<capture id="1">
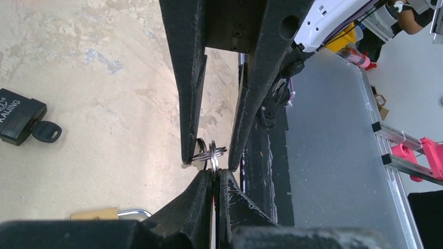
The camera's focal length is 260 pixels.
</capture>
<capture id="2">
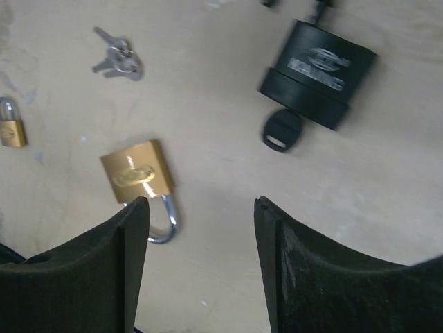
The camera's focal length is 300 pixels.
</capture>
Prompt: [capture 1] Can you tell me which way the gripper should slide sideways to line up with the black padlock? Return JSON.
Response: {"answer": "left"}

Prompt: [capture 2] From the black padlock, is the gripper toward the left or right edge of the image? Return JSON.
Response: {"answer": "left"}

